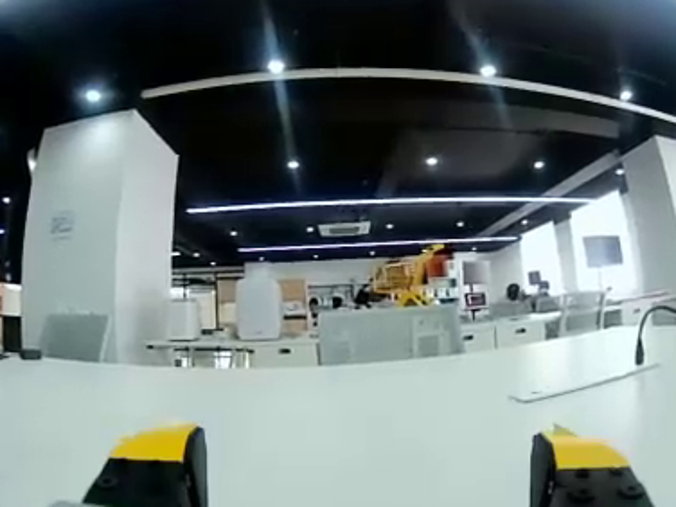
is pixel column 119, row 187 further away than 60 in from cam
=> Yes.
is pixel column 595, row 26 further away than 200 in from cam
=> No.
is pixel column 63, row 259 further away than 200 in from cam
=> No.
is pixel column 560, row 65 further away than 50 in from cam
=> Yes.
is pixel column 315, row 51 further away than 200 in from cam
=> No.
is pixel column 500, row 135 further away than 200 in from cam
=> No.
